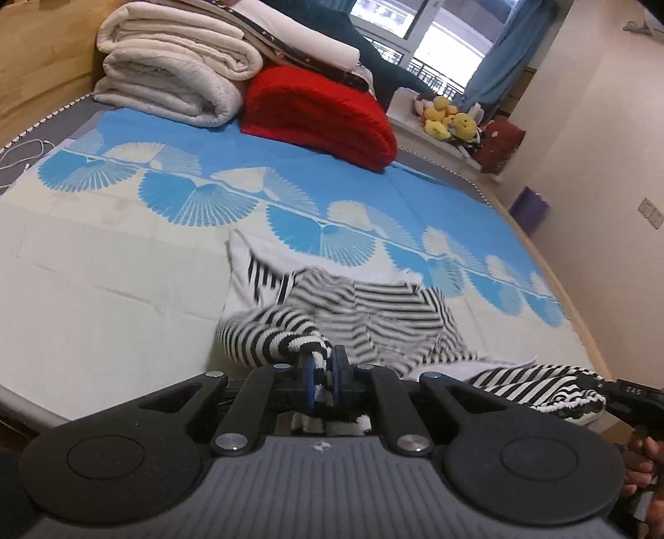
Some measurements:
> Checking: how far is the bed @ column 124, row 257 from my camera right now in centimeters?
43.0
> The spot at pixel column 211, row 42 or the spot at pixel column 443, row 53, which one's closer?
spot at pixel column 211, row 42
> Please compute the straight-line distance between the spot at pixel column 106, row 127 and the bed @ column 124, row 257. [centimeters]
56.4
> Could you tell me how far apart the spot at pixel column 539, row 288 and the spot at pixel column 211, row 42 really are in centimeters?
154.1
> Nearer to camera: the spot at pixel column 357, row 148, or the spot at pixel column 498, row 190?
spot at pixel column 357, row 148
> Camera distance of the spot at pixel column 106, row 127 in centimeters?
65.7
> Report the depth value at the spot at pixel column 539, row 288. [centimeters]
106.7
